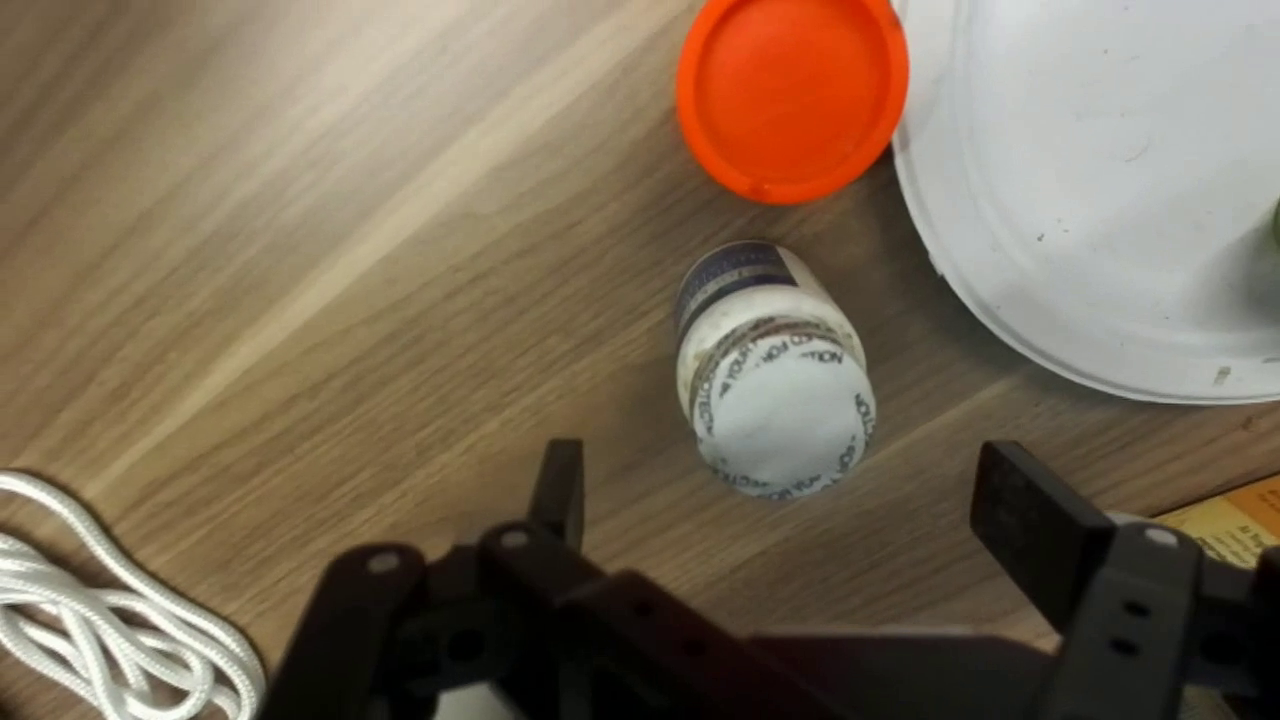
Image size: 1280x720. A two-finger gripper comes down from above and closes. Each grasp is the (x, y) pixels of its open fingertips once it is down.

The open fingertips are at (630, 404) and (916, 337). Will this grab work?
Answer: Yes

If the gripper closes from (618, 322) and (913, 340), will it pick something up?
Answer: Yes

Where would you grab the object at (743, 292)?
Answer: [[645, 399], [898, 324]]

